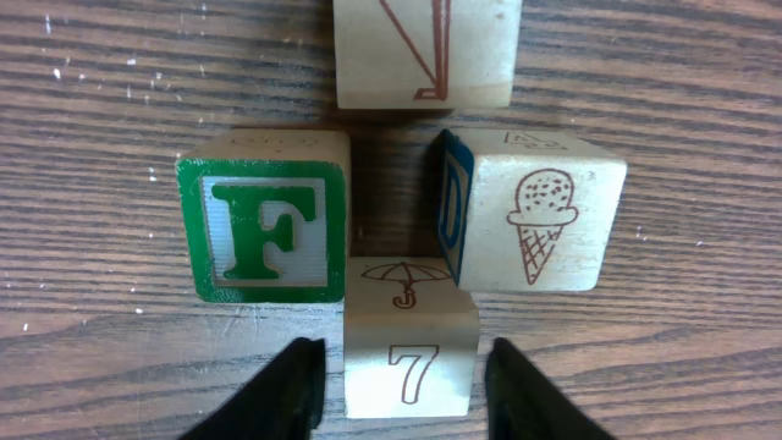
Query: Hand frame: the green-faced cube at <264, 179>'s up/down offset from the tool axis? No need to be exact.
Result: up: 5 cm
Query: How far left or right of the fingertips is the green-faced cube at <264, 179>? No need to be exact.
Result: left: 2 cm
